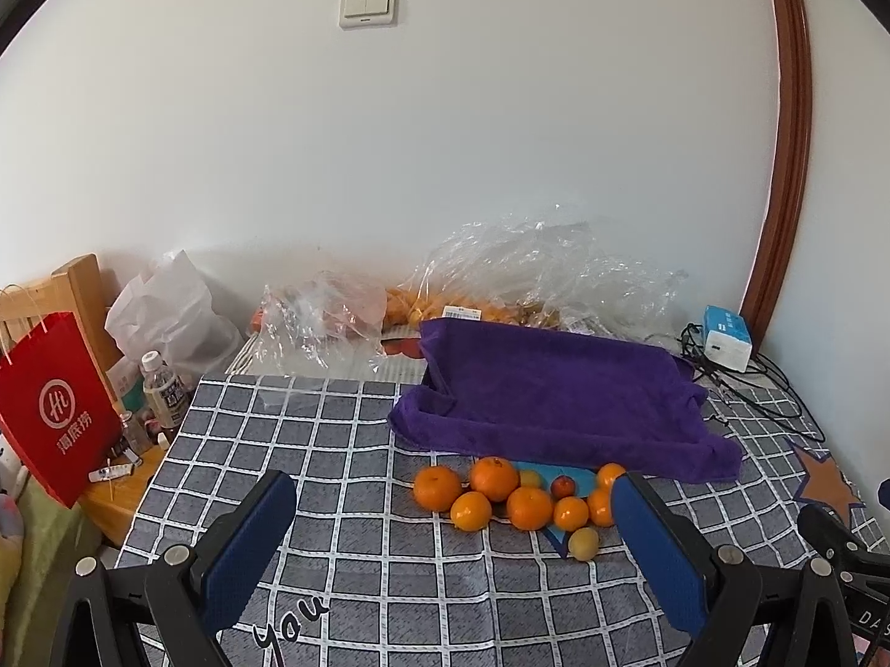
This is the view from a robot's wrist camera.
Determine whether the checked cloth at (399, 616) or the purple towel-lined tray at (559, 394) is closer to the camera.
The checked cloth

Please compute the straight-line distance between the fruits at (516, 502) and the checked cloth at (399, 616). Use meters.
Roughly 0.132 m

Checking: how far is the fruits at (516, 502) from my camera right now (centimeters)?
Roughly 29.5 cm

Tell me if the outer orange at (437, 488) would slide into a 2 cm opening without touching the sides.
No

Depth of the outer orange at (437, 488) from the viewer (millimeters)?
Roughly 302 mm

